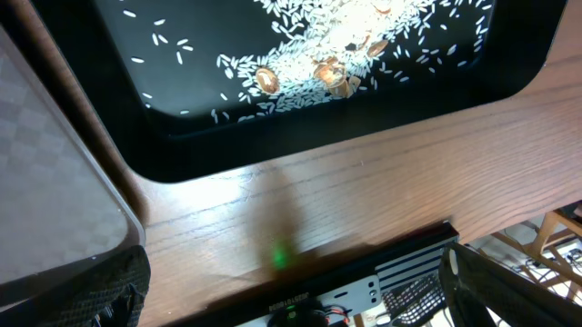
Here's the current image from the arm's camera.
the black tray seen at (x=176, y=146) approach-axis distance ahead of gripper (millimeters):
116
the black tray seen at (x=176, y=146) left or right of hand:
left
